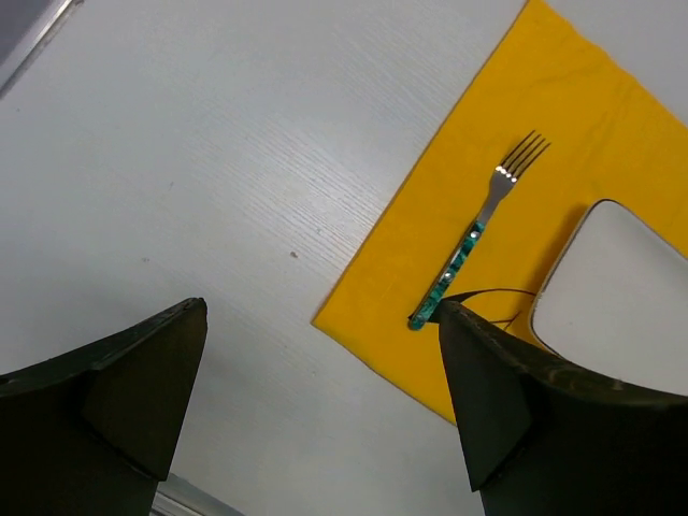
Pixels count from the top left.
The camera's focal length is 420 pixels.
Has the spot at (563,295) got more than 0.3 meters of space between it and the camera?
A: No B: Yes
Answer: B
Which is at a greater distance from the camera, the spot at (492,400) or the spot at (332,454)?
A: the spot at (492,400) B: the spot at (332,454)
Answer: B
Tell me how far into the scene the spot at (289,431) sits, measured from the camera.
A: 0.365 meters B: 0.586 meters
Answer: A
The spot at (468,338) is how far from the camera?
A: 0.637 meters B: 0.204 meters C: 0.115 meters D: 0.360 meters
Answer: C
